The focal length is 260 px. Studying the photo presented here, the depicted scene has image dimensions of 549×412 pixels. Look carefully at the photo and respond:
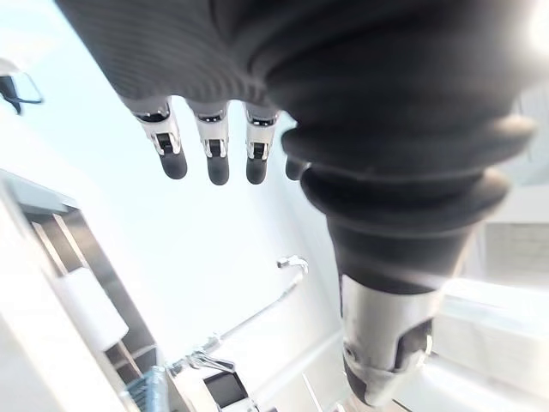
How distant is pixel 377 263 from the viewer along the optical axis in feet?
0.300

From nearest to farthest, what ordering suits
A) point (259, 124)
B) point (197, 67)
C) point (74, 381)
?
point (197, 67)
point (259, 124)
point (74, 381)

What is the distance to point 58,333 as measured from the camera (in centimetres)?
18.6

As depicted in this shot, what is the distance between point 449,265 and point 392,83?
74 mm

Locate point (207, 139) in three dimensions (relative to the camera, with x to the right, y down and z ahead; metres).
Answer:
(-0.039, -0.038, 0.134)

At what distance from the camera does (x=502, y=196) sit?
0.063m

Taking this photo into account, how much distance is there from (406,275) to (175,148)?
0.118 metres

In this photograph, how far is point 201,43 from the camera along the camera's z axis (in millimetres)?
53

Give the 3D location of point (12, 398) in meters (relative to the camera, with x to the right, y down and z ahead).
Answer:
(-0.144, 0.099, 0.133)

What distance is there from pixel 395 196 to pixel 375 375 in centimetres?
7.5

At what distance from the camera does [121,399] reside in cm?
22.3

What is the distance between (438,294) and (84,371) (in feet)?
0.800

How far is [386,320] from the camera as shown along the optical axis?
0.258 feet

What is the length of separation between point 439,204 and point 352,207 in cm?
2.0

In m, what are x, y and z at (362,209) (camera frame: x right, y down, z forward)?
(0.020, -0.001, 0.063)

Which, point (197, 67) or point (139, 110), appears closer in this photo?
point (197, 67)

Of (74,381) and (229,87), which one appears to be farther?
(74,381)

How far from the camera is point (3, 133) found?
26.7 centimetres

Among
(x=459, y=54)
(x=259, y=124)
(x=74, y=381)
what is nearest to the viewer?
(x=459, y=54)

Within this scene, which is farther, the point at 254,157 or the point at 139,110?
the point at 254,157

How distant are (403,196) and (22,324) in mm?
215

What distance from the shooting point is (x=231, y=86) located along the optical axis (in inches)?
2.98

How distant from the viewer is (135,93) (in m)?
0.073
